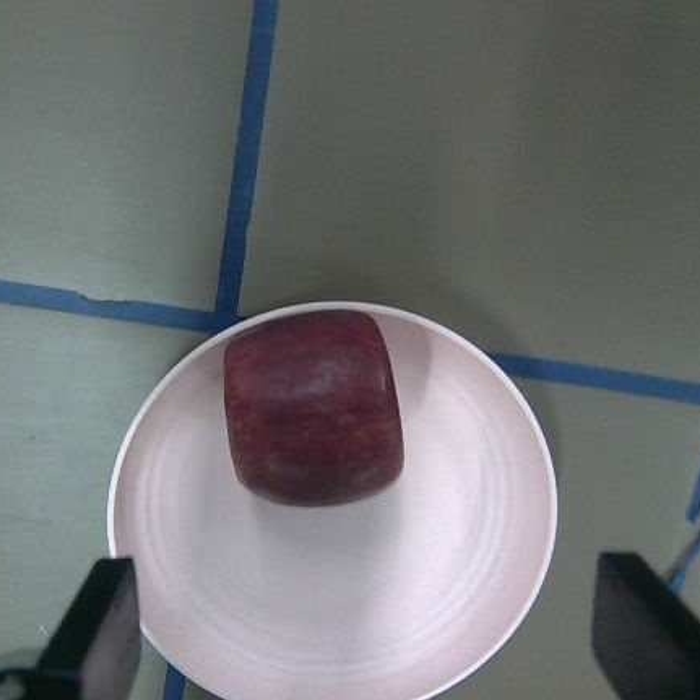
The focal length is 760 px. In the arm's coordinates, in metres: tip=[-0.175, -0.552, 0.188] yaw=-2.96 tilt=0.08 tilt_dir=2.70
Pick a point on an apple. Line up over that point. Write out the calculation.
Apple: pixel (312, 406)
Where the gripper would land: (327, 420)
Gap right in the image ≈ -0.005 m
Gap up in the image ≈ 0.005 m
Image right, in the arm's axes = (cos(yaw), sin(yaw)) = (cos(-2.96), sin(-2.96)) = (-0.984, -0.181)
Image up, in the arm's axes = (-sin(yaw), cos(yaw)) = (0.181, -0.984)
Move = gap right × image right + gap up × image up = -0.005 × (-0.984, -0.181) + 0.005 × (0.181, -0.984) = (0.006, -0.004) m
Goal = tip + move = (-0.175, -0.552) + (0.006, -0.004) = (-0.169, -0.556) m
Distance to move = √(0.006² + (-0.004)²) = 0.007 m
Lined up before the move (within 0.02 m)? 0.007 < 0.02, so yes
